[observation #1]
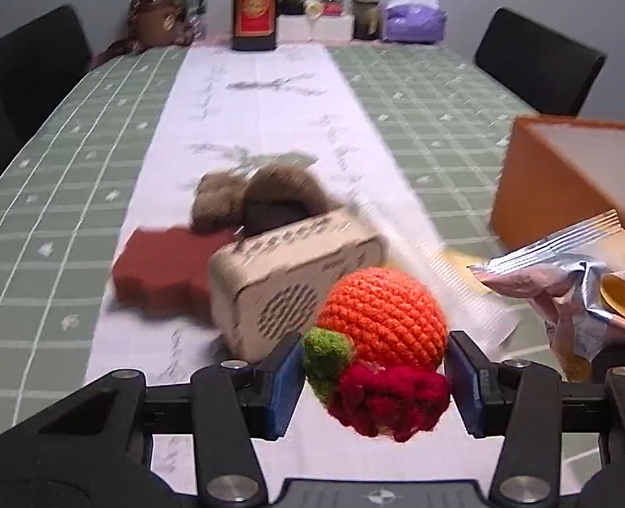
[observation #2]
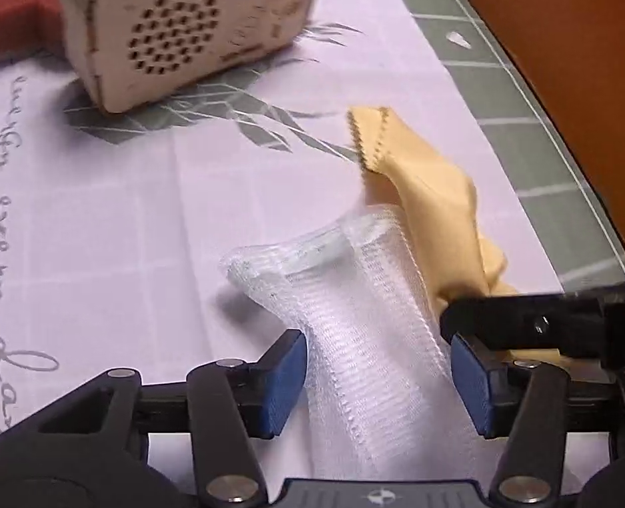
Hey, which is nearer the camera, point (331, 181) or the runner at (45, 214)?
the runner at (45, 214)
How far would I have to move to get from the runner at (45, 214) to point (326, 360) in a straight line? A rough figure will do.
12 cm
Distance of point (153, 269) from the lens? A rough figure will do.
18 cm
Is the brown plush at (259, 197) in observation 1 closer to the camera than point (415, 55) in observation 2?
nope
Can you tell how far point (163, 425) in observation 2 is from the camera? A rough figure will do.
9 cm
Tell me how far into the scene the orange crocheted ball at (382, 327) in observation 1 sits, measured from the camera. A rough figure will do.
14 cm
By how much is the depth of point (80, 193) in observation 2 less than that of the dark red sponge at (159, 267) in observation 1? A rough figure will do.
18 cm
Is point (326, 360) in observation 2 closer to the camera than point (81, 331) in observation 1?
yep
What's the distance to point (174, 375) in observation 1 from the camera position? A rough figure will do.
32 cm
